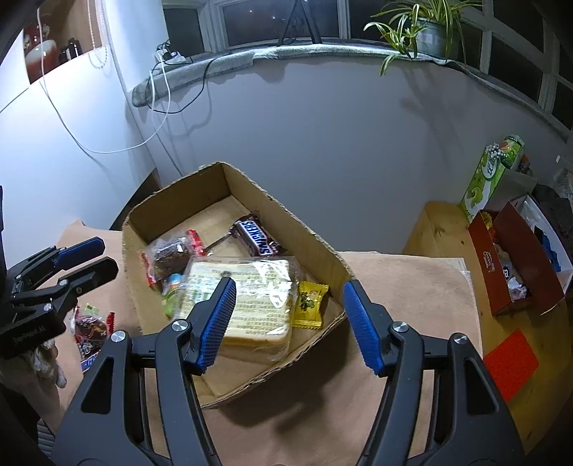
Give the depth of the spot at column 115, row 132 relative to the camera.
approximately 48.2 centimeters
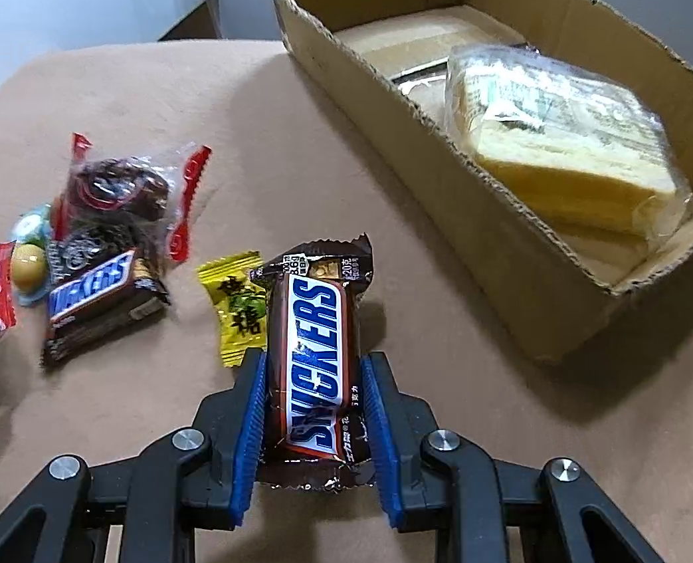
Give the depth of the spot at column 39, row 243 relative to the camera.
approximately 17.6 centimeters
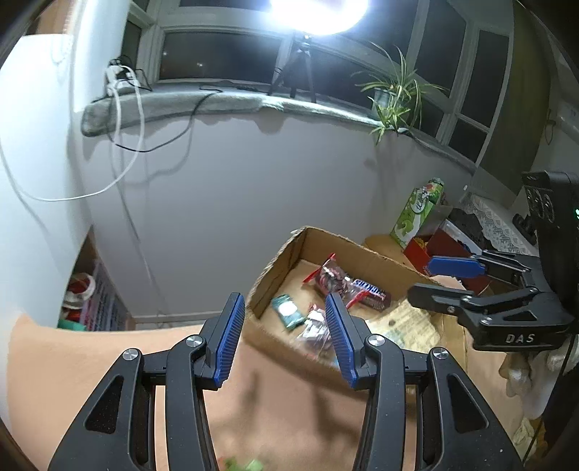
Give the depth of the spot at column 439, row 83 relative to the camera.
approximately 114.5 centimeters
